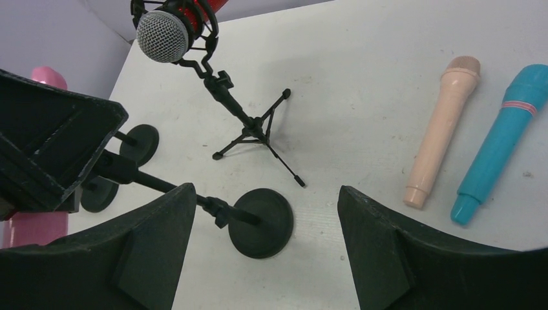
Input: Is the separation between the pink microphone at [31, 228] and the tool tip below 10 cm? Reply YES or NO.
Output: NO
Input: Distance from the end of the fingers to the peach microphone at [461, 74], please. Measure in cm. Digits only.
Output: 38.9
